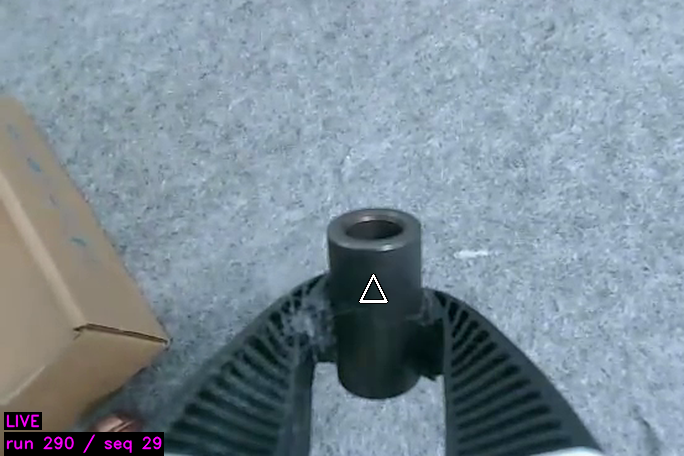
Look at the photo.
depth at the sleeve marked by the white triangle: 107 millimeters
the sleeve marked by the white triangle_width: 19 millimeters
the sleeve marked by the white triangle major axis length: 39 millimeters
